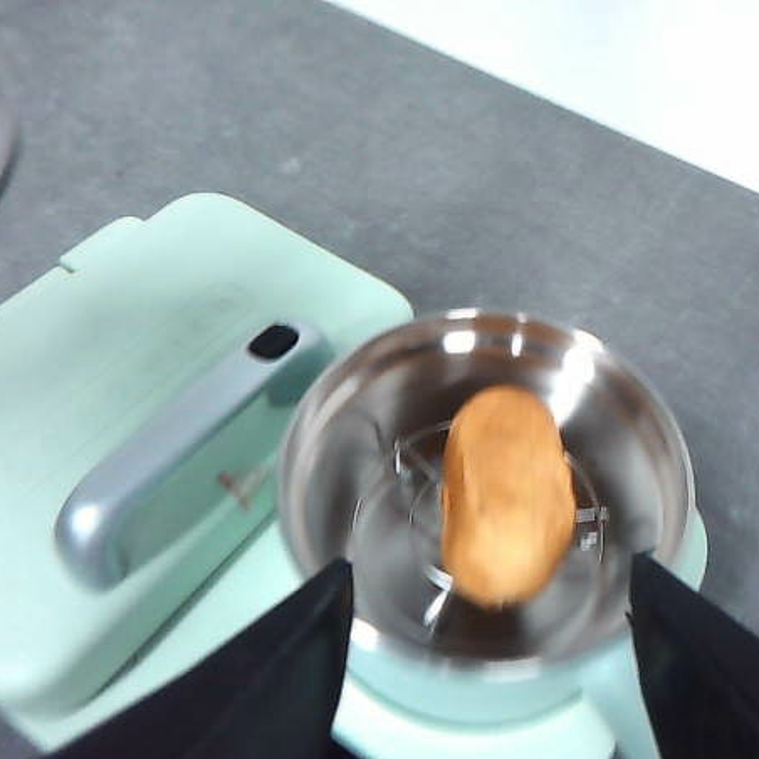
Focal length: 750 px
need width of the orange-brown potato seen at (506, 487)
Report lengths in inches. 2.0 in
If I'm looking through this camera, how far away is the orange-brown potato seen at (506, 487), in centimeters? 28.2 cm
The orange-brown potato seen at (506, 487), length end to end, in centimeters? 8.7 cm
